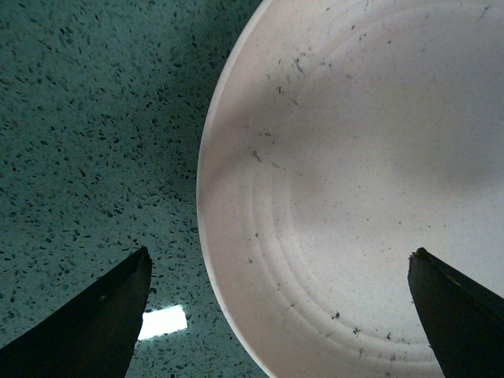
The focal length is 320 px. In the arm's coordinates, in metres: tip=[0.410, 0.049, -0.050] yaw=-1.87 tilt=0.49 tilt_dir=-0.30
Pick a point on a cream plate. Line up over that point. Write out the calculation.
Cream plate: at (352, 153)
Spot straight below the gripper: (270, 238)
Error right in the image ≈ 0.036 m
Error up in the image ≈ 0.038 m
Image right, in the arm's axes = (cos(yaw), sin(yaw)) = (cos(-1.87), sin(-1.87)) = (-0.295, -0.956)
Image up, in the arm's axes = (-sin(yaw), cos(yaw)) = (0.956, -0.295)
Move = error right × image right + error up × image up = 0.036 × (-0.295, -0.956) + 0.038 × (0.956, -0.295) = (0.026, -0.046) m
Target = tip + move = (0.410, 0.049) + (0.026, -0.046) = (0.436, 0.003) m
Distance to move = √(0.026² + (-0.046)²) = 0.053 m
Already lined up (within 0.02 m)? 0.053 ≥ 0.02, so no
